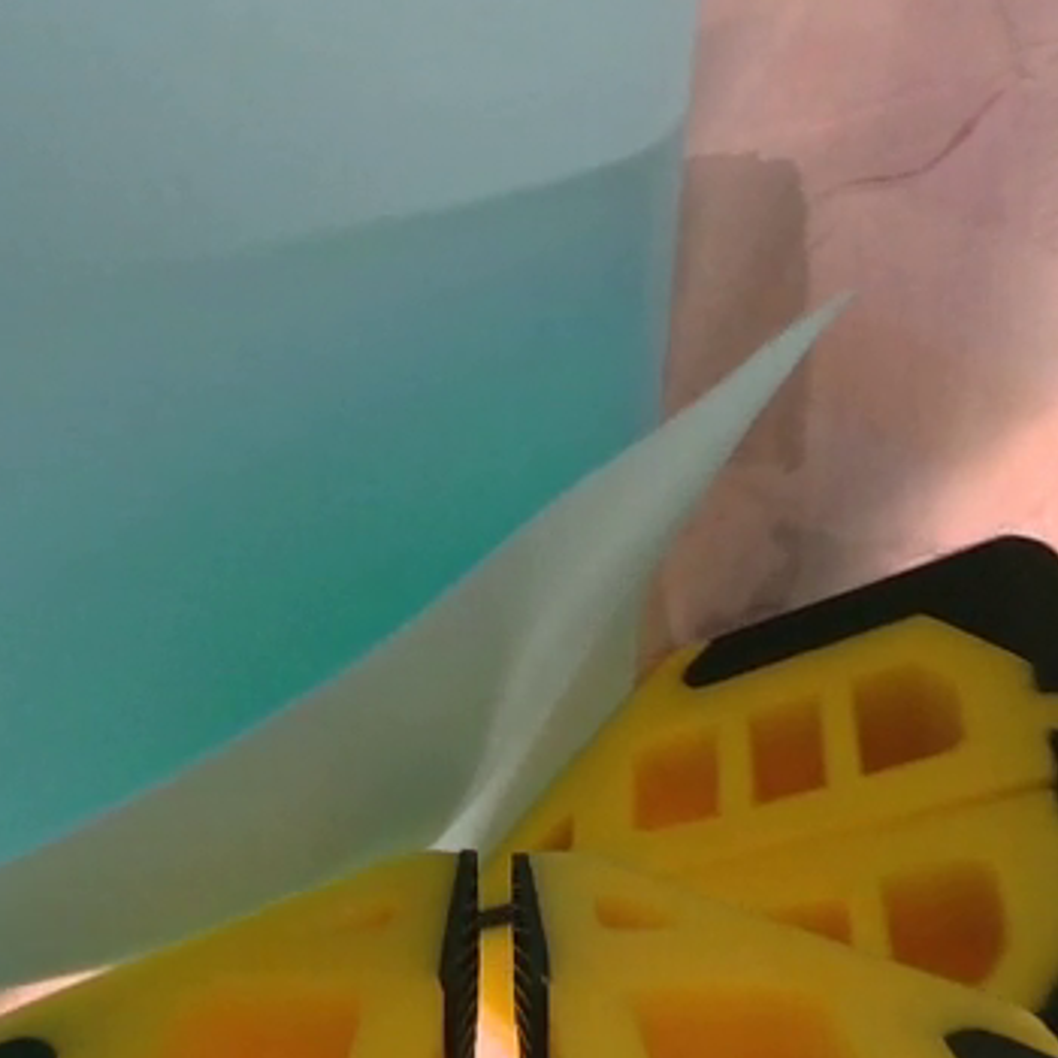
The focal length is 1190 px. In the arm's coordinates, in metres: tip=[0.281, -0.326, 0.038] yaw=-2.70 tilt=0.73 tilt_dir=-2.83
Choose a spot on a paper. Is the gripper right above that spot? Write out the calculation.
Paper: at (479, 699)
Where the gripper would land: (374, 799)
Offset right in the picture ≈ 0.012 m
Offset up in the picture ≈ 0.004 m
Picture right, in the arm's axes = (cos(yaw), sin(yaw)) = (cos(-2.70), sin(-2.70)) = (-0.904, -0.427)
Picture up, in the arm's axes = (-sin(yaw), cos(yaw)) = (0.427, -0.904)
Move = offset right × picture right + offset up × picture up = 0.012 × (-0.904, -0.427) + 0.004 × (0.427, -0.904) = (-0.009, -0.009) m
New position = tip + move = (0.281, -0.326) + (-0.009, -0.009) = (0.272, -0.335) m
Distance to move = √((-0.009)² + (-0.009)²) = 0.013 m
Lined up (within 0.02 m)? 0.013 < 0.02, so yes
